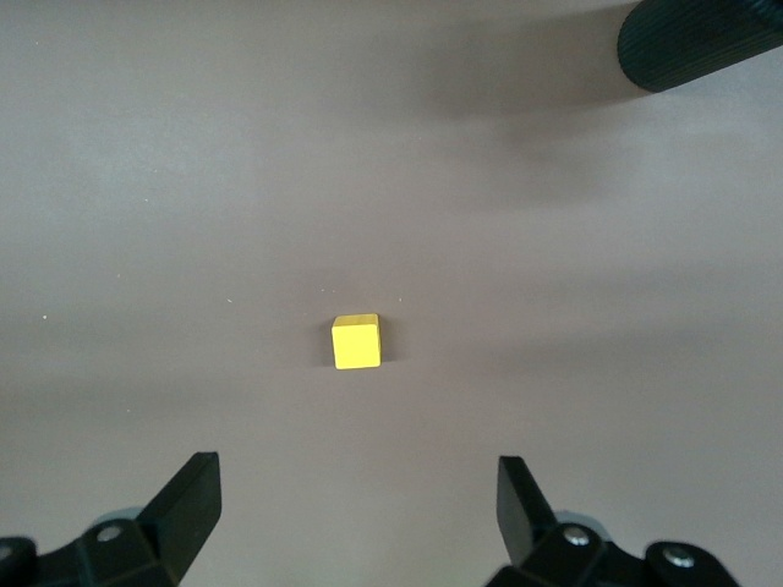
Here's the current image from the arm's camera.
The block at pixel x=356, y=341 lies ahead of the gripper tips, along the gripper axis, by 0.348 meters.
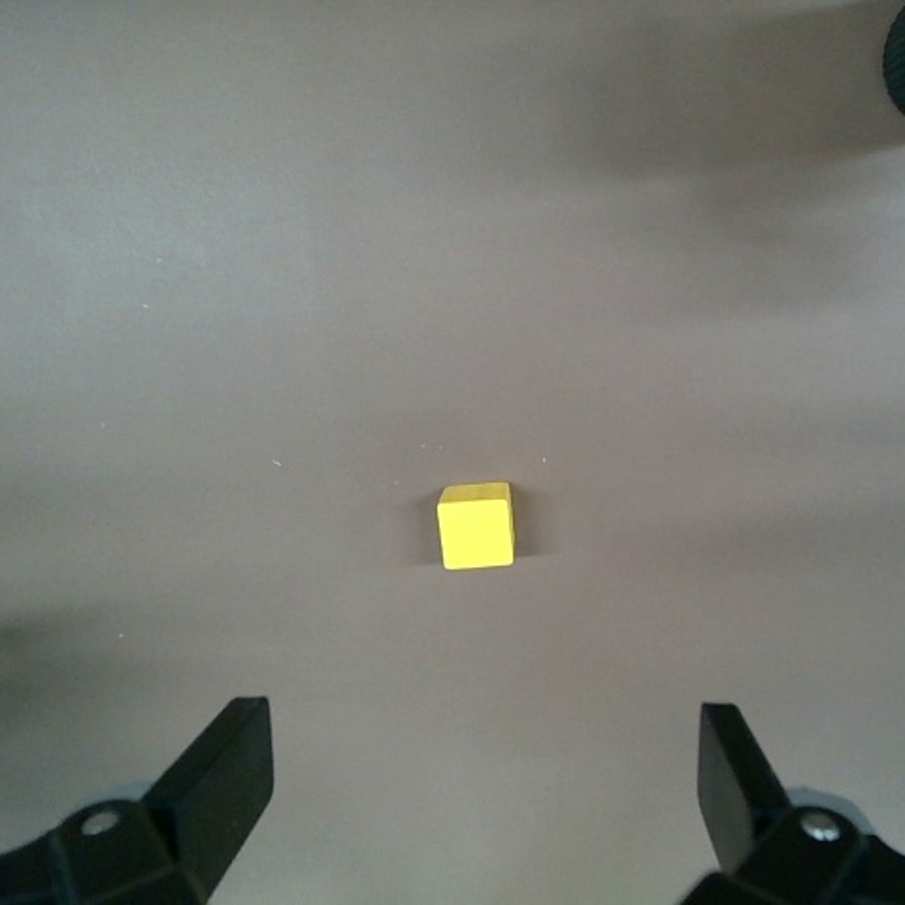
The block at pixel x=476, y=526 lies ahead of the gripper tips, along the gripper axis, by 0.341 meters.
